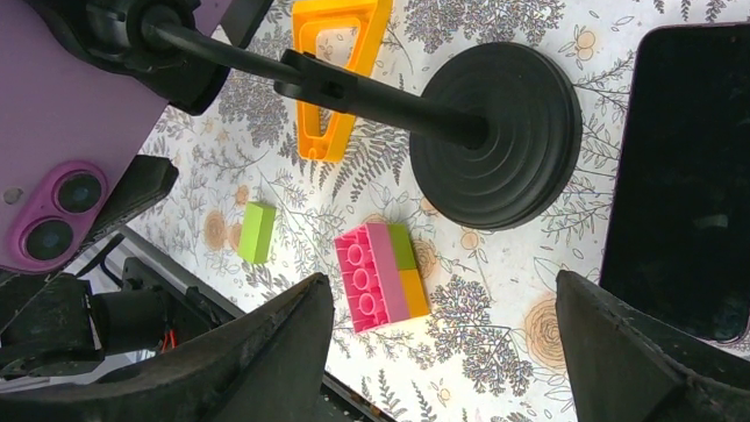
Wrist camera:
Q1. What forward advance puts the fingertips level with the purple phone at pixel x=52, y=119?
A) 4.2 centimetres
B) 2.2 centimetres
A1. A

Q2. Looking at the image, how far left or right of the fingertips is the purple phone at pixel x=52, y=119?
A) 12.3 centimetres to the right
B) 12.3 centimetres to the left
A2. B

